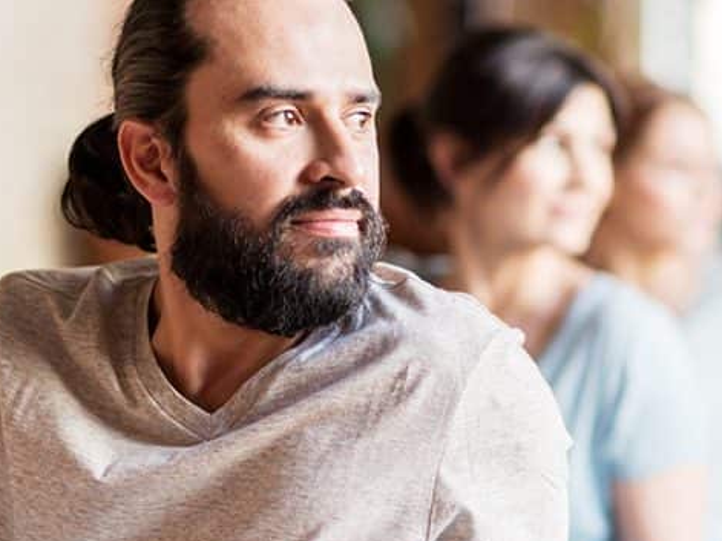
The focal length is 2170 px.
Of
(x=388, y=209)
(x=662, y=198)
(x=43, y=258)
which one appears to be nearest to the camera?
(x=662, y=198)

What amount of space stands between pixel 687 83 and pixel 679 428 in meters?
6.84

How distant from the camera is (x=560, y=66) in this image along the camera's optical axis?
2.73 m

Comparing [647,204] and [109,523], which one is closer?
[109,523]

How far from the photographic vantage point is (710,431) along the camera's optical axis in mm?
3292

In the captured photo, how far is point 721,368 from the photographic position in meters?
3.34

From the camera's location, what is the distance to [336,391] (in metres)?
1.72

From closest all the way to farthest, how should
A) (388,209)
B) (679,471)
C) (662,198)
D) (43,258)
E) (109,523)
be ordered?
(109,523) < (679,471) < (662,198) < (388,209) < (43,258)

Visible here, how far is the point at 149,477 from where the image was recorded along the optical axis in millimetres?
1750

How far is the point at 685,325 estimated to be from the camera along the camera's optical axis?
11.0 feet

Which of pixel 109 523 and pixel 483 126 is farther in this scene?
pixel 483 126

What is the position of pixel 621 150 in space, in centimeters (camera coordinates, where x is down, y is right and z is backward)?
(-17, 38, -318)

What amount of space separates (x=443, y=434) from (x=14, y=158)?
578 cm

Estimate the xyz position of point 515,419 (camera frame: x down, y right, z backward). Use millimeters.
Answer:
(116, 121, -1703)

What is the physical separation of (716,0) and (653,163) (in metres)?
6.24

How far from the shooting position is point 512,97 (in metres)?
2.72

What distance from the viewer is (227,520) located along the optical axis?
5.65 ft

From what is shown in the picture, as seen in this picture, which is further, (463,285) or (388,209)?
(388,209)

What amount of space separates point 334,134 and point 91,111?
6.10 metres

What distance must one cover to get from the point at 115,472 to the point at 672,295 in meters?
1.75

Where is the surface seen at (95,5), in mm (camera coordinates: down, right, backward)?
(-945, -944, -7687)

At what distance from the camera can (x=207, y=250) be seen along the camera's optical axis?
5.83 ft

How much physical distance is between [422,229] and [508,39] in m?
0.50
